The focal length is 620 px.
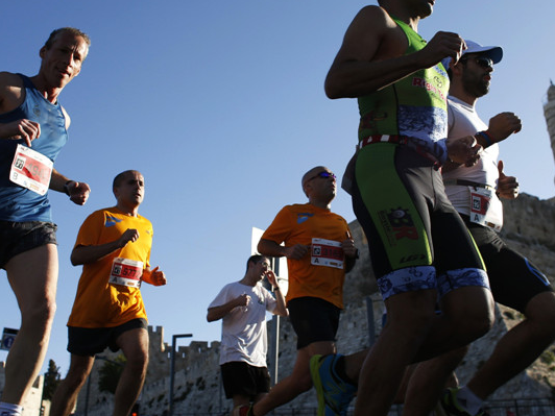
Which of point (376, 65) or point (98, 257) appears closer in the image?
point (376, 65)

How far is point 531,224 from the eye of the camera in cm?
3336

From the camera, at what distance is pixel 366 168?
2.48m

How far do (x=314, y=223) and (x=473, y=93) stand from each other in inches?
63.0

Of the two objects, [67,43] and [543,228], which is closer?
[67,43]

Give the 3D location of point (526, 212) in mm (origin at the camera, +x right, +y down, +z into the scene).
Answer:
(13705, 224, 33724)

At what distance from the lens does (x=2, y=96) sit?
3.30 meters

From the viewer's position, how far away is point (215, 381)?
101 feet

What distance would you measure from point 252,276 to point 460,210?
2813 mm

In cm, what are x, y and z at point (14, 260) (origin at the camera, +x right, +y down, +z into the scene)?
(-129, 25, 315)

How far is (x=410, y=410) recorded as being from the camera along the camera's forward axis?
10.2ft

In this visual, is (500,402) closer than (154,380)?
Yes

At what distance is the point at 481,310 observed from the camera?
97.2 inches

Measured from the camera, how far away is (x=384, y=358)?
224 cm

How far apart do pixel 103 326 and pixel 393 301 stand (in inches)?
108

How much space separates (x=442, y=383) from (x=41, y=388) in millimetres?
55157

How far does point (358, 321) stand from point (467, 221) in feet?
71.8

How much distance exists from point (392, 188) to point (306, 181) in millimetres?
2856

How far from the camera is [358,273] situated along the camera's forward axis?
3394cm

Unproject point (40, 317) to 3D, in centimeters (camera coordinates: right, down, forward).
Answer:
(-113, 52, 308)

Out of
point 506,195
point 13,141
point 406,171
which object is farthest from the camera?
point 506,195

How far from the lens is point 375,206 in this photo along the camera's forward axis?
2.36 metres

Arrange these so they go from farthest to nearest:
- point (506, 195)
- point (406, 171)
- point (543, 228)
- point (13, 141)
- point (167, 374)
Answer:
1. point (167, 374)
2. point (543, 228)
3. point (506, 195)
4. point (13, 141)
5. point (406, 171)
